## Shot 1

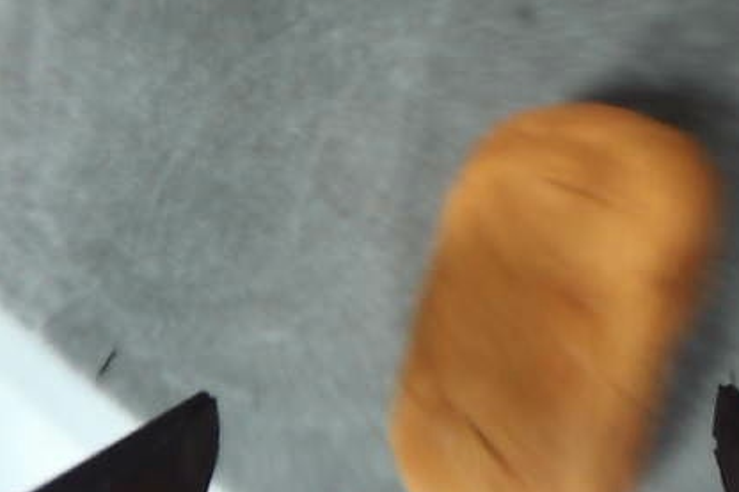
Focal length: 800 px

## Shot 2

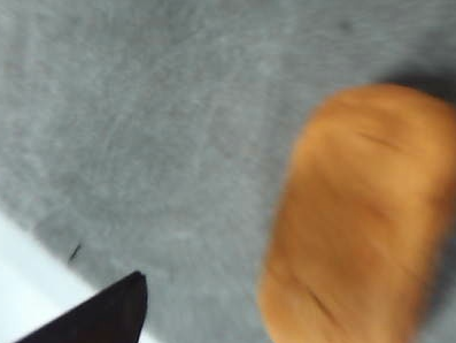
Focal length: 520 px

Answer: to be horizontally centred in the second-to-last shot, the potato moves left.
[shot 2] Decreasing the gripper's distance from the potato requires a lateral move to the right.
